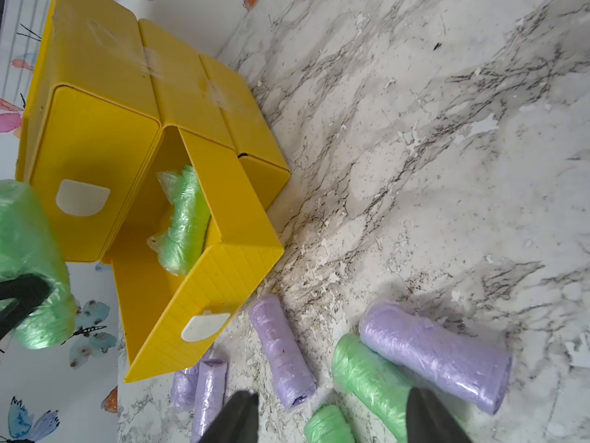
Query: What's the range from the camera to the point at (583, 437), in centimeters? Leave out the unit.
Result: 16.9
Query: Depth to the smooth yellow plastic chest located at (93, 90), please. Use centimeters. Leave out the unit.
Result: 26.0
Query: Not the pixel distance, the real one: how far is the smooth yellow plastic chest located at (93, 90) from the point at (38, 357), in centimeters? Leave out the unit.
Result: 70.2
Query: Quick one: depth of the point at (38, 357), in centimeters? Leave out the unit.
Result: 72.5
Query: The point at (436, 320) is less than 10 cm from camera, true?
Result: no
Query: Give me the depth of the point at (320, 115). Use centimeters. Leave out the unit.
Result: 37.4
